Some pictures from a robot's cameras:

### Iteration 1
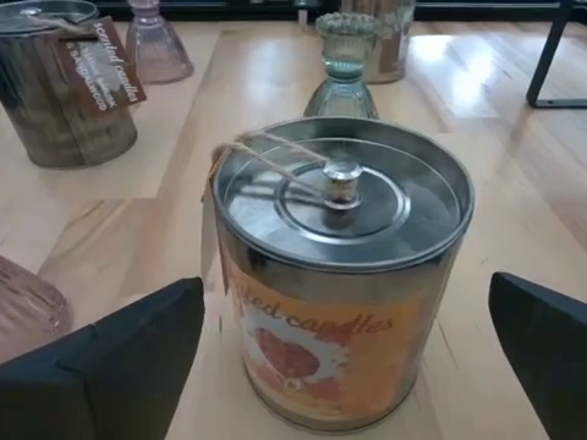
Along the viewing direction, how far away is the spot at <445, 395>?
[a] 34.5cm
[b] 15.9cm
b
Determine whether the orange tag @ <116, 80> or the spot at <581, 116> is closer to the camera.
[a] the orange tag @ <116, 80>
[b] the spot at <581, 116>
a

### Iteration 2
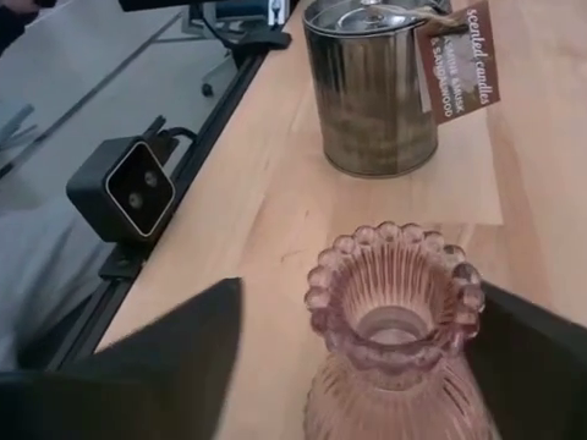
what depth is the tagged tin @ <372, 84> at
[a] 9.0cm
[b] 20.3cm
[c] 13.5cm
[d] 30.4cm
b
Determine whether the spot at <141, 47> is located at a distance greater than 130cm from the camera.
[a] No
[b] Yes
b

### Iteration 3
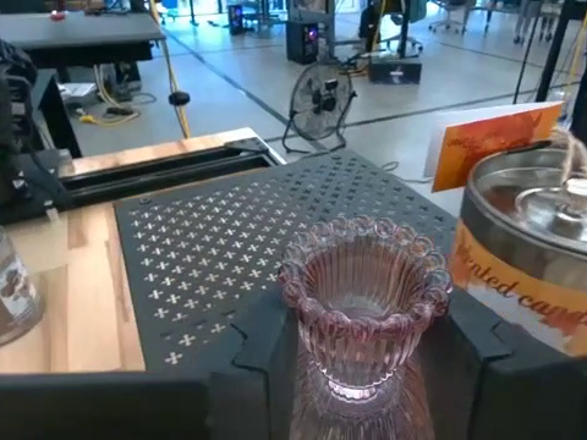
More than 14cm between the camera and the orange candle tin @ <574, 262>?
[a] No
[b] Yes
a
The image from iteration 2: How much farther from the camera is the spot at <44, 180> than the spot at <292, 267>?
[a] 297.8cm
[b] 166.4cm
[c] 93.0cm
b
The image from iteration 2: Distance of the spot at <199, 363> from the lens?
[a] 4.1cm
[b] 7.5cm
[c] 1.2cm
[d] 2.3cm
b
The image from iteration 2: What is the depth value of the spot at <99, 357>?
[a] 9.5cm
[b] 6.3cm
b
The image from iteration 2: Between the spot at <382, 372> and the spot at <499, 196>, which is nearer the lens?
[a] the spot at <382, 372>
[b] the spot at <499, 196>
a
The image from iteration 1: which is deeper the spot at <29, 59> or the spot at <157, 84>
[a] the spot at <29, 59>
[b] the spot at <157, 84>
b
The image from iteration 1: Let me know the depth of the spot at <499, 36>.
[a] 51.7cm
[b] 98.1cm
a
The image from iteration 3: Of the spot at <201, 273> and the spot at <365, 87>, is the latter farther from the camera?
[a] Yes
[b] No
a
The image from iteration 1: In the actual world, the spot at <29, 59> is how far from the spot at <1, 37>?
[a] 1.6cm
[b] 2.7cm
a
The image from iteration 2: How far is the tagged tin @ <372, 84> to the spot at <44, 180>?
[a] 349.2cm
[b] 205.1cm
b
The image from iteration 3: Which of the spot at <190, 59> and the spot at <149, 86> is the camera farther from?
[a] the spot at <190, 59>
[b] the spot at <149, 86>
a
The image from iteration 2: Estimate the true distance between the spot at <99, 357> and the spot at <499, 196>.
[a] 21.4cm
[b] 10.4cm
a
